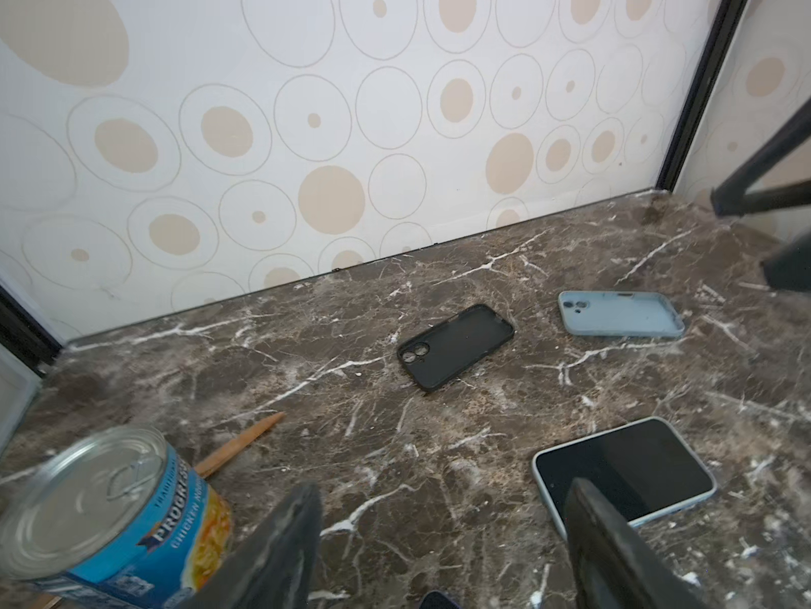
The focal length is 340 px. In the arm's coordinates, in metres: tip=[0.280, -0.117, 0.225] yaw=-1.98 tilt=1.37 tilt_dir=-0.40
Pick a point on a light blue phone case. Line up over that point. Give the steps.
Light blue phone case: at (597, 313)
Where the gripper would land: below the picture
Offset right in the picture ~ 0.211 m
Offset up in the picture ~ 0.317 m
Picture right, in the arm's axes = (cos(yaw), sin(yaw)) = (cos(-1.98), sin(-1.98)) = (-0.398, -0.917)
Picture up, in the arm's axes = (-sin(yaw), cos(yaw)) = (0.917, -0.398)
Move = offset right * picture right + offset up * picture up = 0.211 * (-0.398, -0.917) + 0.317 * (0.917, -0.398) = (0.207, -0.320) m
New position = tip + move = (0.280, -0.117) + (0.207, -0.320) = (0.487, -0.437) m
Distance to move = sqrt(0.207**2 + (-0.320)**2) = 0.381 m
Lined up to begin with (within 0.02 m)? 0.381 >= 0.02, so no
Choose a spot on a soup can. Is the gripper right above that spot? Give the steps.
Soup can: at (114, 529)
Where the gripper would land: below the picture
Offset right in the picture ~ -0.191 m
Offset up in the picture ~ 0.038 m
Picture right, in the arm's axes = (cos(yaw), sin(yaw)) = (cos(-1.98), sin(-1.98)) = (-0.398, -0.917)
Picture up, in the arm's axes = (-sin(yaw), cos(yaw)) = (0.917, -0.398)
Move = offset right * picture right + offset up * picture up = -0.191 * (-0.398, -0.917) + 0.038 * (0.917, -0.398) = (0.111, 0.160) m
New position = tip + move = (0.280, -0.117) + (0.111, 0.160) = (0.391, 0.043) m
Distance to move = sqrt(0.111**2 + 0.160**2) = 0.195 m
Lined up (within 0.02 m)? 0.195 >= 0.02, so no
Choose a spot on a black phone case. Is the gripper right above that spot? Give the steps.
Black phone case: at (462, 339)
Where the gripper would land: below the picture
Offset right in the picture ~ 0.023 m
Offset up in the picture ~ 0.280 m
Picture right, in the arm's axes = (cos(yaw), sin(yaw)) = (cos(-1.98), sin(-1.98)) = (-0.398, -0.917)
Picture up, in the arm's axes = (-sin(yaw), cos(yaw)) = (0.917, -0.398)
Move = offset right * picture right + offset up * picture up = 0.023 * (-0.398, -0.917) + 0.280 * (0.917, -0.398) = (0.248, -0.133) m
New position = tip + move = (0.280, -0.117) + (0.248, -0.133) = (0.528, -0.250) m
Distance to move = sqrt(0.248**2 + (-0.133)**2) = 0.281 m
Lined up (within 0.02 m)? 0.281 >= 0.02, so no
